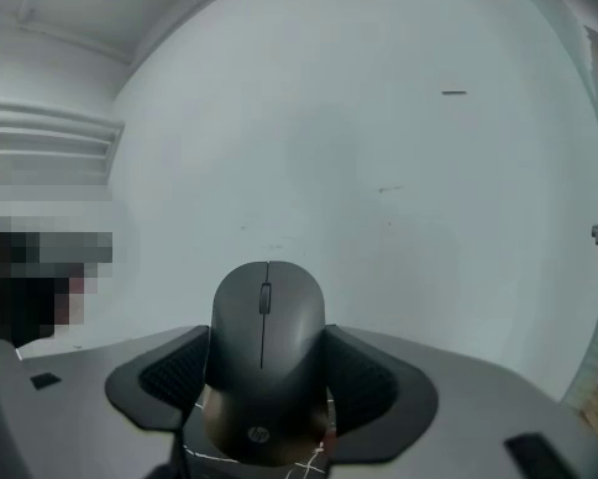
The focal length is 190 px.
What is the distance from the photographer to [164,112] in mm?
739

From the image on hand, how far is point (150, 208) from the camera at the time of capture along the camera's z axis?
0.861 meters

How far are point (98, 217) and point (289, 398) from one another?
6.472 ft

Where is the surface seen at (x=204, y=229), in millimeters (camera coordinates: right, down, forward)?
(-412, -46, 749)

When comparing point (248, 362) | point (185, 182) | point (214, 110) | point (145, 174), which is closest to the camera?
point (248, 362)

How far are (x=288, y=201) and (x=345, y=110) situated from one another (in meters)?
0.347

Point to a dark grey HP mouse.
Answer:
[265,356]

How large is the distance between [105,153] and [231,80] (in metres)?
1.470

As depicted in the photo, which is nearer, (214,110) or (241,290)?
(241,290)

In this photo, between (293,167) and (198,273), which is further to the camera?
(198,273)

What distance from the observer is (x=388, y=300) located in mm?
559

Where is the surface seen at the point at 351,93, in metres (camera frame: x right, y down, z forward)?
(0.183, -0.456, 0.503)

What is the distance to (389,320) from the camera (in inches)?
22.14

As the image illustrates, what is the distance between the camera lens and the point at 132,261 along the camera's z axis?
1.013 m

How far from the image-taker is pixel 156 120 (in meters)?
0.766

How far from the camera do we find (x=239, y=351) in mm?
89

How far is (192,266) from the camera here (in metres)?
0.804

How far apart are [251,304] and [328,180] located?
535mm
